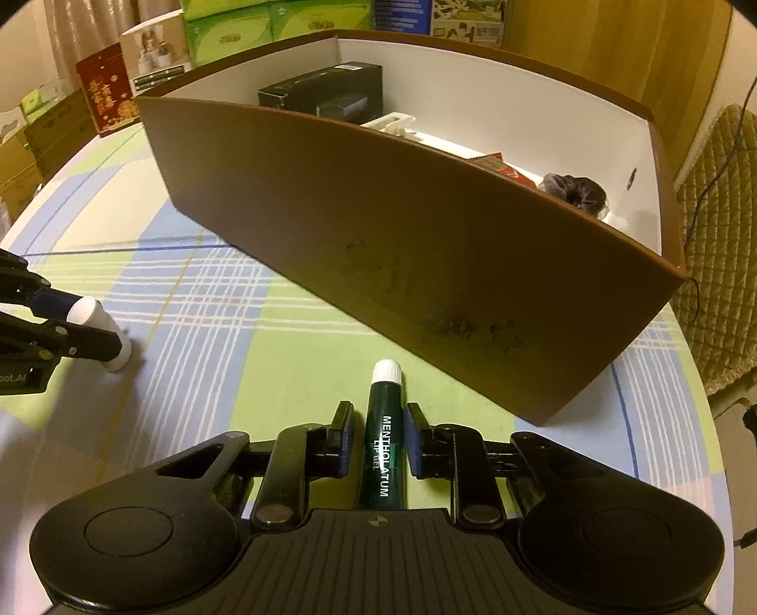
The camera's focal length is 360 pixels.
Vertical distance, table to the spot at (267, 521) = 100 millimetres.
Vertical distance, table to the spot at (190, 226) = 0 millimetres.
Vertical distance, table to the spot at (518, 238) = 101 millimetres.
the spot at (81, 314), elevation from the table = 47 millimetres.
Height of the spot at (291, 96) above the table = 81 millimetres.
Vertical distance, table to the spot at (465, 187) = 110 millimetres.
